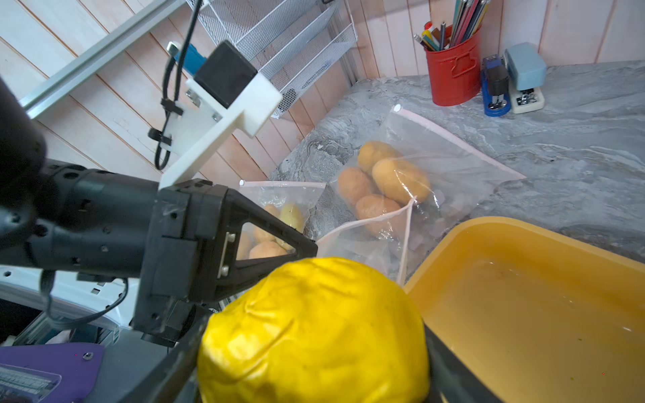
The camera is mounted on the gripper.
Between the potato near <401, 181> and the yellow tray, the one that comes first in depth is the yellow tray.
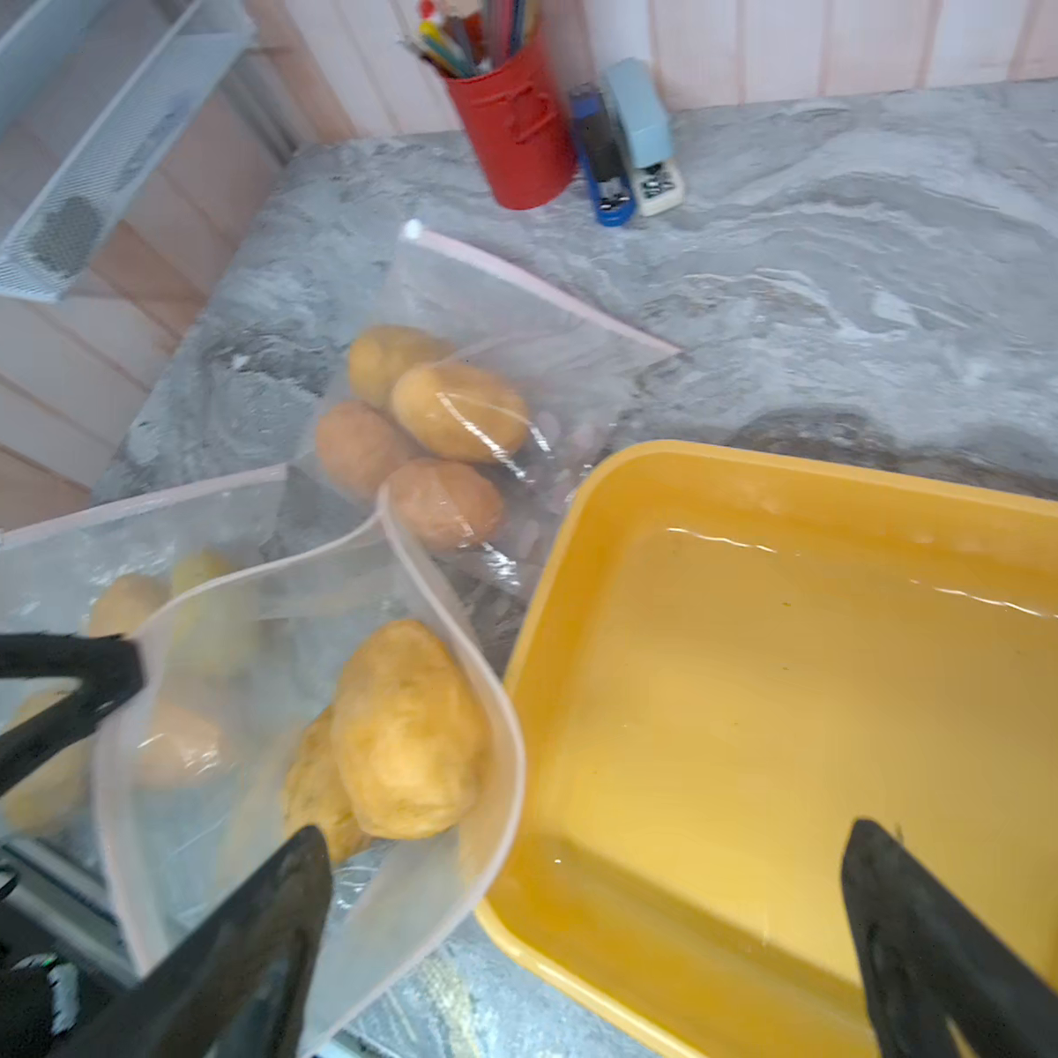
Between the red pen cup and the wrinkled yellow potato near <387, 350>, the one that comes first in depth is the wrinkled yellow potato.
